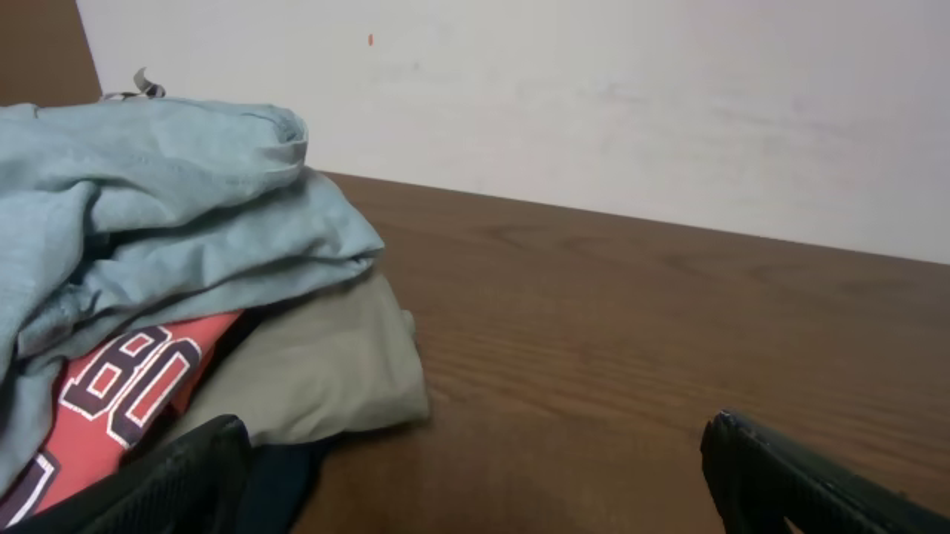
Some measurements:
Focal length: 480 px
Does the garment @ (134, 377) lie closer than 100 millimeters to the tips of the claw?
No
does the gripper need to shift left to line up with the fabric @ (318, 378)
Yes
Find the distance between the fabric @ (318, 378) and the camera. (Unit: mm)
237 millimeters
